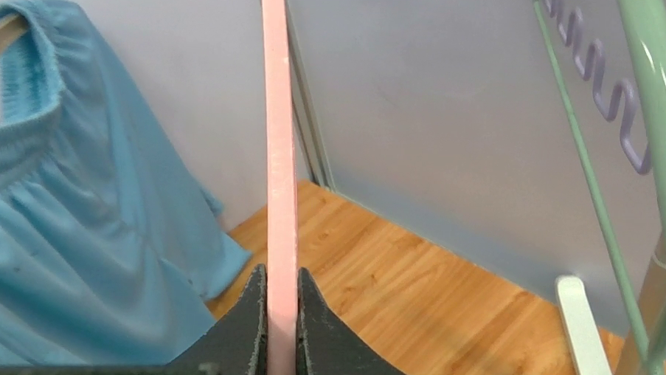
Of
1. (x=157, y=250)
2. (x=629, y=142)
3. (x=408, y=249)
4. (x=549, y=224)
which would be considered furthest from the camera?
(x=408, y=249)

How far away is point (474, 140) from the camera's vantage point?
0.604m

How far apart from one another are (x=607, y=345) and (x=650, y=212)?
16.9cm

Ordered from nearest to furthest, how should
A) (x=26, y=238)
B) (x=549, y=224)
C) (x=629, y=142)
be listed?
(x=26, y=238), (x=629, y=142), (x=549, y=224)

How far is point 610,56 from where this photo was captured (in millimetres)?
446

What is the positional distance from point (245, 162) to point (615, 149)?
1.751ft

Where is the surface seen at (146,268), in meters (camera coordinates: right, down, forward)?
(-0.205, 0.088, 0.504)

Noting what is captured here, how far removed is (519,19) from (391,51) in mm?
181

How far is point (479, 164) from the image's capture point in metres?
0.618

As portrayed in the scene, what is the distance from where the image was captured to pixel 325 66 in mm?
747

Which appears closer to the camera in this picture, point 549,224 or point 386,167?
point 549,224

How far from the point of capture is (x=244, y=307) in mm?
106

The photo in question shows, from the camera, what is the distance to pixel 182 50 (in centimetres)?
67.2

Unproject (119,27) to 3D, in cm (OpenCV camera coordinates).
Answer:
(-27.5, -20.5, 60.2)

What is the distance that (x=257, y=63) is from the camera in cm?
76.9

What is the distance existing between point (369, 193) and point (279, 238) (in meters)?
0.729

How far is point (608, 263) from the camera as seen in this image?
1.830 feet

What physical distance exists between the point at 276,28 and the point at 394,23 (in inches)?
20.05

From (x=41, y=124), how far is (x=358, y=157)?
529 mm

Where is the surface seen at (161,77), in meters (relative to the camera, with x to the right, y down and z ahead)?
(-0.242, -0.154, 0.661)

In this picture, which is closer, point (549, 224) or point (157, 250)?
point (157, 250)

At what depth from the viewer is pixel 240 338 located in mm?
88

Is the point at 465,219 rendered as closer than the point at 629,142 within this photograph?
No
